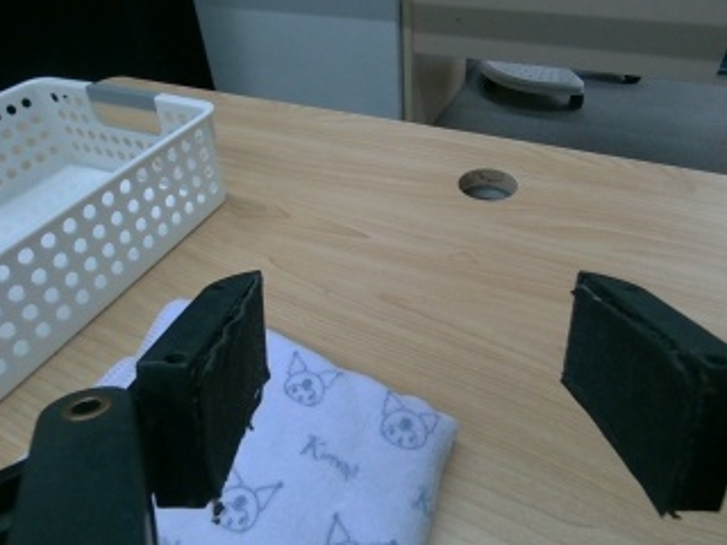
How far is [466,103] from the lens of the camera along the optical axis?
5.956 ft

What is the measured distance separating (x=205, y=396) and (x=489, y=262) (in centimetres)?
29.6

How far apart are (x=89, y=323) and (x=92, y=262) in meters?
0.043

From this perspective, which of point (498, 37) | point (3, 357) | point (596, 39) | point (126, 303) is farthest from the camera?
point (498, 37)

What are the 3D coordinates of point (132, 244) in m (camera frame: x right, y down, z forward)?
(-0.157, -0.019, 0.340)

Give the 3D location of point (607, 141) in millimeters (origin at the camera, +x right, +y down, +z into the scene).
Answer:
(777, -415, 1545)

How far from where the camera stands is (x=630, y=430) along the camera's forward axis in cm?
7.9

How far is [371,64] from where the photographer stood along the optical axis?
1.460 m

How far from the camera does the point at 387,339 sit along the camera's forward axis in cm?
29.9

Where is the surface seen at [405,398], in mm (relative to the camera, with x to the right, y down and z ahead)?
(20, 59, 232)

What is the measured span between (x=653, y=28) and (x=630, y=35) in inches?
1.91

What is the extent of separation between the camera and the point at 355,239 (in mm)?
373

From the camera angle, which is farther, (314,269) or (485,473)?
(314,269)

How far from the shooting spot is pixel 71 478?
0.053 metres

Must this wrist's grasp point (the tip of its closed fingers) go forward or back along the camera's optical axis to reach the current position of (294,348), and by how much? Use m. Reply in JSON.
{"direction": "forward", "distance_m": 0.141}

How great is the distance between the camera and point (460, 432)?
250 millimetres

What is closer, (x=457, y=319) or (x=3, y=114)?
(x=457, y=319)

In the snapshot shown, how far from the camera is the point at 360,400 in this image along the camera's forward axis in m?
0.231

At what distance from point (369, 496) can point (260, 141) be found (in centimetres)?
38.8

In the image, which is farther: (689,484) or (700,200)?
(700,200)

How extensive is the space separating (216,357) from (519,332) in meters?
0.251

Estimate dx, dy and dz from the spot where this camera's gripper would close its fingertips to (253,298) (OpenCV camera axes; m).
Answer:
(-0.032, -0.002, -0.020)

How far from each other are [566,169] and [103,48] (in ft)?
4.168

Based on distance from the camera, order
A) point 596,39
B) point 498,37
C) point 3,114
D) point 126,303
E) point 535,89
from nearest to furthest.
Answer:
point 126,303 → point 3,114 → point 596,39 → point 498,37 → point 535,89

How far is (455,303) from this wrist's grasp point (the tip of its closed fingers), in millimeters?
210

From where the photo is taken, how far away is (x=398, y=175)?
1.427 feet

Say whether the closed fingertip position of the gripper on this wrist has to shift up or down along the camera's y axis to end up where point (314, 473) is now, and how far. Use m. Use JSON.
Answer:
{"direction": "down", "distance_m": 0.079}
